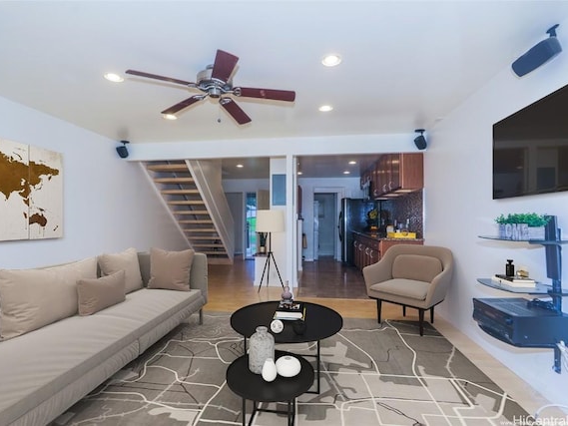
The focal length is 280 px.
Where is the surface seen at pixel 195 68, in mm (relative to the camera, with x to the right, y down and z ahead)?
(-749, -1212, 2367)

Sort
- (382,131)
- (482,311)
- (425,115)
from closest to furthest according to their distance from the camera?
(482,311), (425,115), (382,131)

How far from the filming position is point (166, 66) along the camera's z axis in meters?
2.34

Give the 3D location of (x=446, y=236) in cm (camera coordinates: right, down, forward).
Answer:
(198, 29, 355)

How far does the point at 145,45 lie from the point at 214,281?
14.2ft

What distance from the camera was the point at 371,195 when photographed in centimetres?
658

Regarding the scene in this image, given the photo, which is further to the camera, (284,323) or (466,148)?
(466,148)

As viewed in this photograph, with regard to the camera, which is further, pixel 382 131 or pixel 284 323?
pixel 382 131

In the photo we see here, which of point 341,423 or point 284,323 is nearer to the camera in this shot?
point 341,423

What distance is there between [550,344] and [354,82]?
7.87 feet

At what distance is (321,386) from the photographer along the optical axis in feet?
7.03

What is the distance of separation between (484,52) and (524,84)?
0.40 m

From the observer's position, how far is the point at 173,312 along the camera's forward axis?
106 inches

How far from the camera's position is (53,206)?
3.38m

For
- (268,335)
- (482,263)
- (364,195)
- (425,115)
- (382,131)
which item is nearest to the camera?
(268,335)

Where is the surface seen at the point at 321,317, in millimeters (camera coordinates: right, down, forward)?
(305, 856, 2335)

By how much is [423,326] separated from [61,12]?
13.8ft

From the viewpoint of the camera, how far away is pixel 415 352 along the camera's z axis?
8.86 ft

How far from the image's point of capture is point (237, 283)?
17.6 feet

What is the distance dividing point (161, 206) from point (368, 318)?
4.43 m

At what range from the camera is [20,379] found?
142 cm

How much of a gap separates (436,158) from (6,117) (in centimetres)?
503

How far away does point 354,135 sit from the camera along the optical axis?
14.2 feet
